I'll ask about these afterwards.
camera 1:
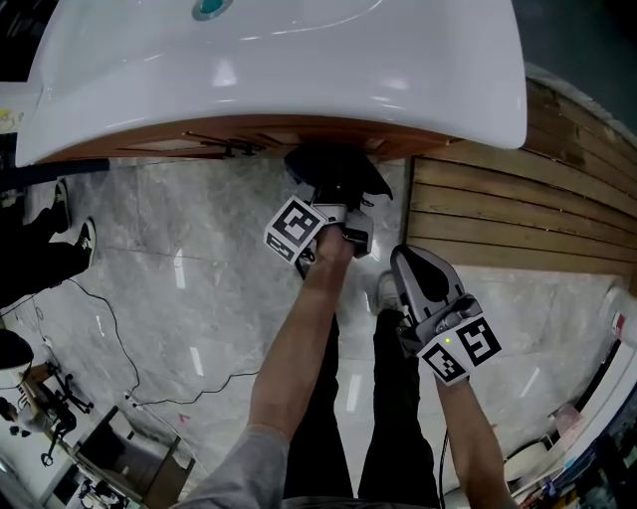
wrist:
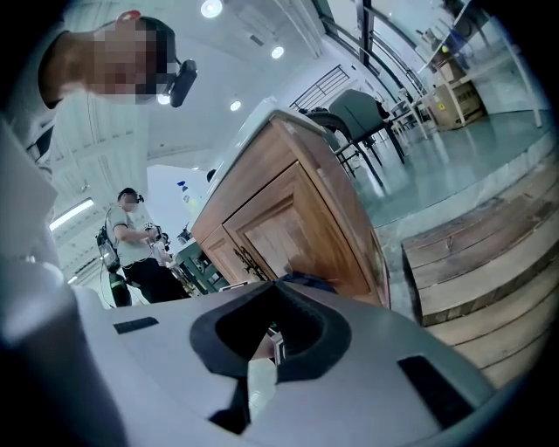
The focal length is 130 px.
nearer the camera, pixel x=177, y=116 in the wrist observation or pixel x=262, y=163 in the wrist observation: pixel x=262, y=163 in the wrist observation
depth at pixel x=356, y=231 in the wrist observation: 8.4 inches
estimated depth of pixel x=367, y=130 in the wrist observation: 36.7 inches
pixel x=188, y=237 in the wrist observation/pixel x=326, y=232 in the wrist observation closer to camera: pixel x=326, y=232 in the wrist observation
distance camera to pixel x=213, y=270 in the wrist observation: 48.6 inches
